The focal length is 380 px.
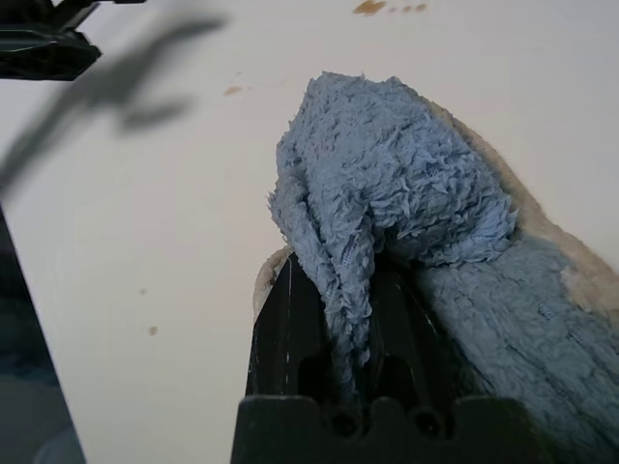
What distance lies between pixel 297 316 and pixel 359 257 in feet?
0.061

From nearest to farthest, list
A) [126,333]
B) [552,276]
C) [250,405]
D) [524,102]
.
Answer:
[250,405] < [552,276] < [524,102] < [126,333]

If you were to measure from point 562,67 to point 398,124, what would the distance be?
7.5cm

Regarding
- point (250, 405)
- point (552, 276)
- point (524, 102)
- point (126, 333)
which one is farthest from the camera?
point (126, 333)

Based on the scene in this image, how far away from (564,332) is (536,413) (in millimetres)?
18

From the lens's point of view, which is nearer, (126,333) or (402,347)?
(402,347)

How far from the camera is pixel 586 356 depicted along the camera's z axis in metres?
0.078

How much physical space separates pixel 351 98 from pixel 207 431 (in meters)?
0.120

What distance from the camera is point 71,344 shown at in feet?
0.631

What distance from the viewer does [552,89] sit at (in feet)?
0.394

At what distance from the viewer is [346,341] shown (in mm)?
80

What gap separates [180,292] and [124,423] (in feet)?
0.186

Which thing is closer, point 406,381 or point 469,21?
point 406,381

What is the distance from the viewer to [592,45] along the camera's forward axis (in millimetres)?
119

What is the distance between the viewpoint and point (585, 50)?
0.393 feet

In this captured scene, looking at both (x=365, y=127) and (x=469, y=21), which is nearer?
(x=365, y=127)

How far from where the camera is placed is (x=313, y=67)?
7.45 inches

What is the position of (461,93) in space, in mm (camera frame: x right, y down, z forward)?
(57, -50, 138)

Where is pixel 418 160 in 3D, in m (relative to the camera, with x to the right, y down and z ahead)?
(0.026, -0.016, 0.086)

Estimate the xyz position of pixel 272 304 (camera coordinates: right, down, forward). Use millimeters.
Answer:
(-7, 17, 87)

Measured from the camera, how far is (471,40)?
0.145 m

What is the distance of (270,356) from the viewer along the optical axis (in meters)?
0.076

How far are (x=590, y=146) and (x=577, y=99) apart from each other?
0.059 ft
